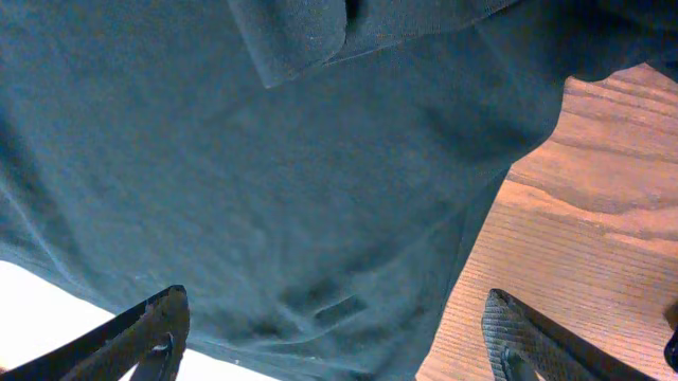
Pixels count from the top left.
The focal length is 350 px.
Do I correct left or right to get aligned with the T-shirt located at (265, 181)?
left

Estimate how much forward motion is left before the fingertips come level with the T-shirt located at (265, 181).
6.0 in

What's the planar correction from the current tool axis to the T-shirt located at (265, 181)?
2.0 in to the left, 1.0 in down

